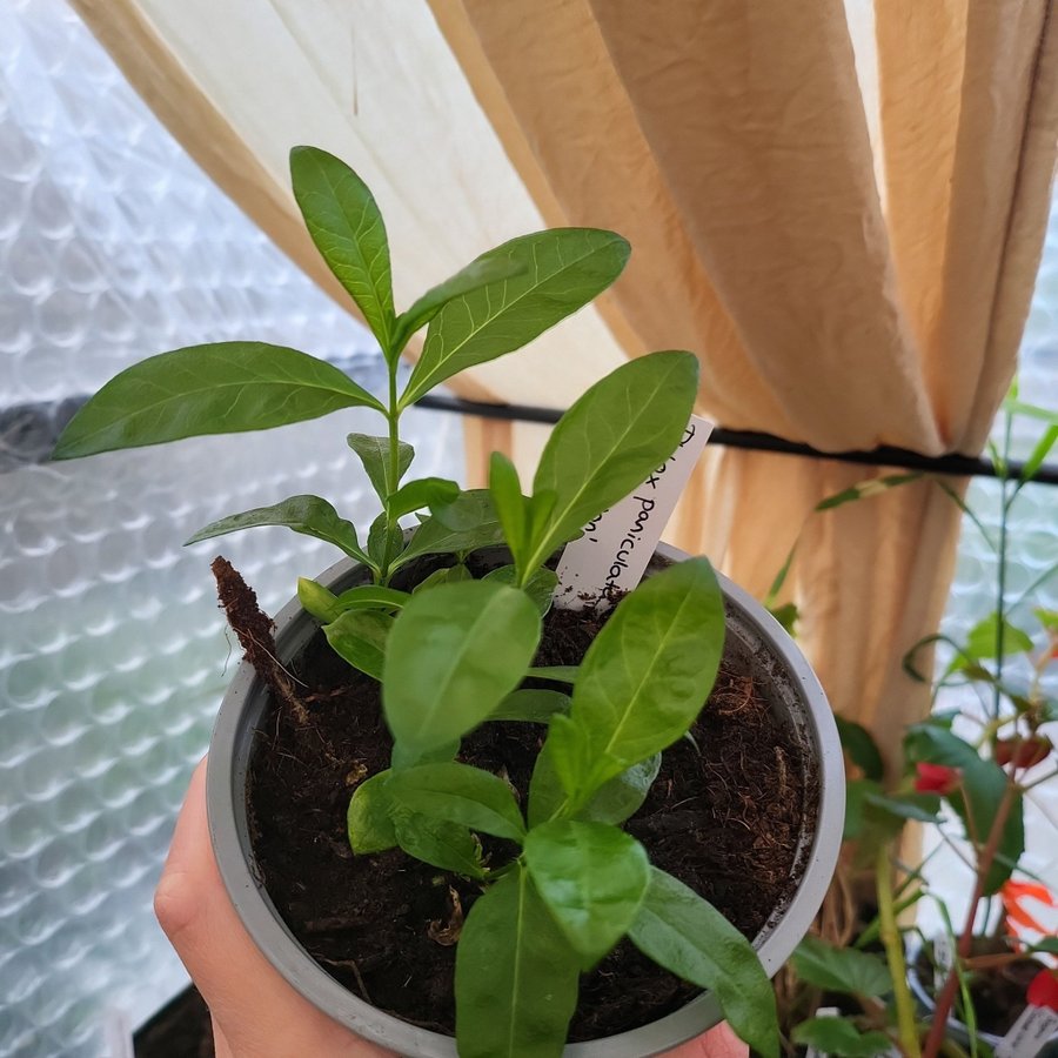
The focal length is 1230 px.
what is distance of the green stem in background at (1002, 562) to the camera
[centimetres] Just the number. 45.7
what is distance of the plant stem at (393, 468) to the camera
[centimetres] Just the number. 24.2
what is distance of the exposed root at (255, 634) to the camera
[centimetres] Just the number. 24.7
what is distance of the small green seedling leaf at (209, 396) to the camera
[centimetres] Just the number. 22.3
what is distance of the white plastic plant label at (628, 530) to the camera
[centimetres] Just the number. 27.4
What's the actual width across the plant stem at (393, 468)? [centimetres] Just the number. 0.2
